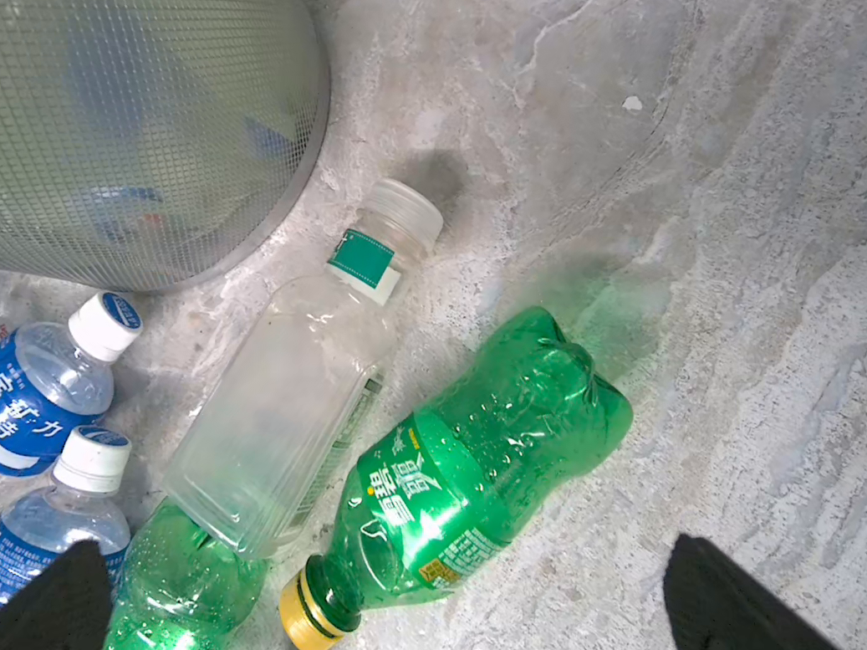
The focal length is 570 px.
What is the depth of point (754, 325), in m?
0.243
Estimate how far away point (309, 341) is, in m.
0.244
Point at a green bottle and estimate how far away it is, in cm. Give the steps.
Location: (442, 495)
Edges: (289, 634), (590, 358)
Size in pixels = sqrt((590 - 289)^2 + (634 - 358)^2) = 408 px
True size ≈ 16.1 cm
Distance = focal length * true size / size in pixels = 570 * 16.1 / 408 = 22.5 cm
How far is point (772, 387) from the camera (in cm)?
23.5
